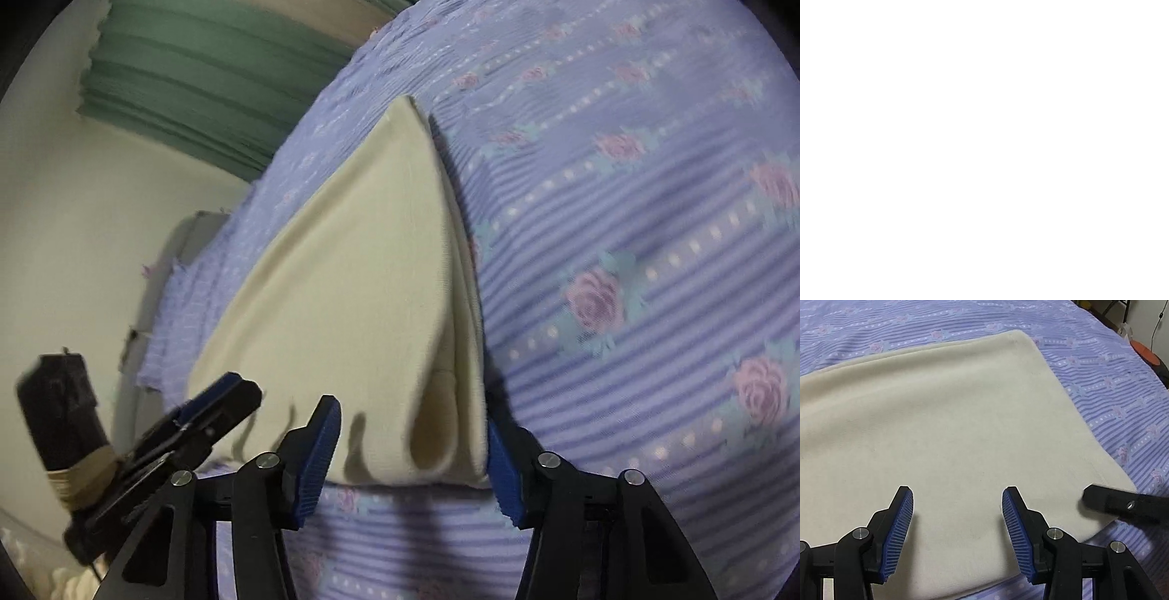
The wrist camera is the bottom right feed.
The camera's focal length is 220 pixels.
pixel (899, 446) z distance from camera: 6.5 in
pixel (915, 512) depth (from camera): 5.6 in
depth at pixel (1003, 500): 4.9 in
depth reading for pixel (850, 436): 6.4 in
nearer of pixel (917, 335) and pixel (874, 366): pixel (874, 366)
pixel (1012, 353) z-depth: 9.7 in
d(pixel (1012, 353), pixel (874, 366)): 6.2 in
